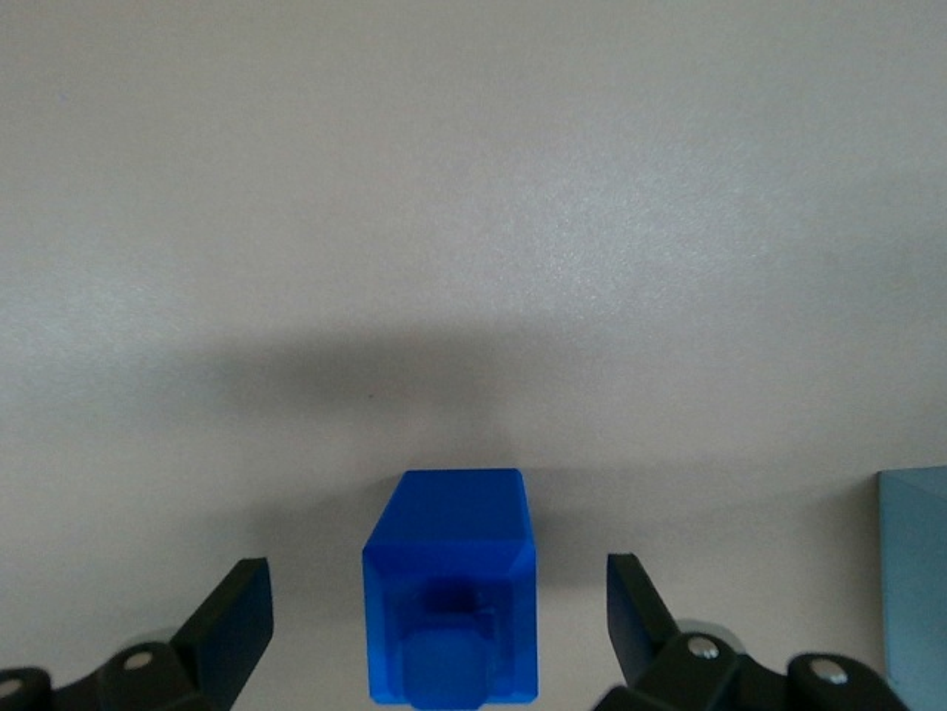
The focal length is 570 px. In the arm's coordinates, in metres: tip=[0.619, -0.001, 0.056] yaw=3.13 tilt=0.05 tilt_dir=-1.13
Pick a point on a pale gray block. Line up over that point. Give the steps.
Pale gray block: at (913, 585)
Spot straight below the gripper: (444, 552)
Error right in the picture ≈ 0.157 m
Error up in the picture ≈ -0.033 m
Picture right, in the arm's axes = (cos(yaw), sin(yaw)) = (cos(3.13), sin(3.13)) = (-1.000, 0.012)
Picture up, in the arm's axes = (-sin(yaw), cos(yaw)) = (-0.012, -1.000)
Move = error right · picture right + error up · picture up = 0.157 · (-1.000, 0.012) + (-0.033) · (-0.012, -1.000) = (-0.157, 0.035) m
Target = tip + move = (0.619, -0.001) + (-0.157, 0.035) = (0.462, 0.034) m
Length of the move = √((-0.157)² + 0.035²) = 0.161 m
Lined up to begin with (within 0.02 m)? 0.161 ≥ 0.02, so no
